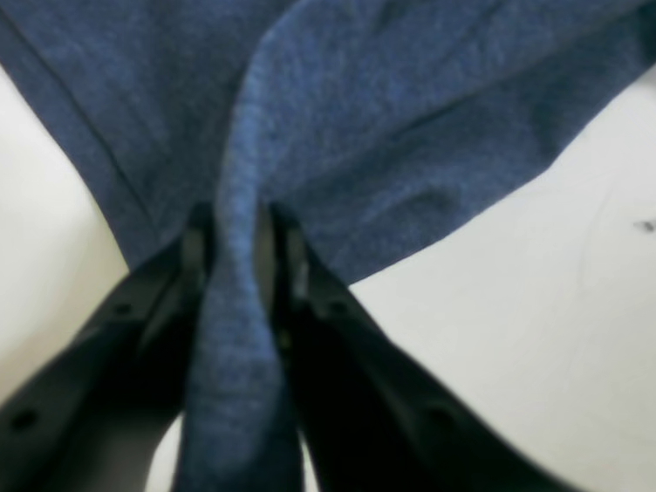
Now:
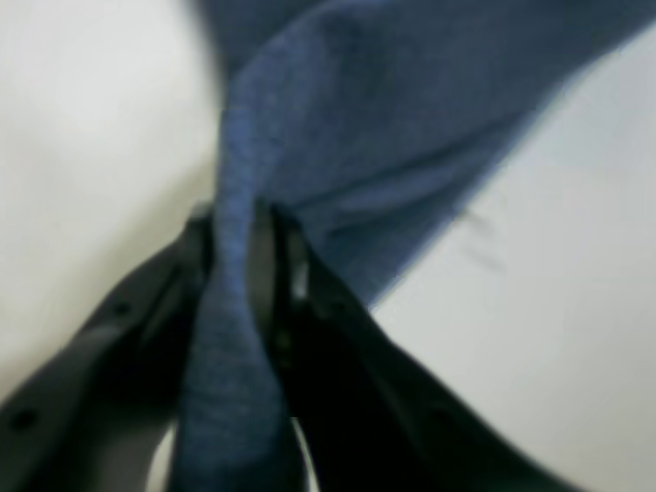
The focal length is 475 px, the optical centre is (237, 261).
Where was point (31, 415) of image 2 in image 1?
on the gripper
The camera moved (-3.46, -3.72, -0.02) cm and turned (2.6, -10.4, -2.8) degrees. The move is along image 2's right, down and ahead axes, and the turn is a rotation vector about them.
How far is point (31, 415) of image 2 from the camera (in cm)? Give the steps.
Match in image 1: it moves with the camera, so can't triangulate
Depth ≈ 6.4 cm
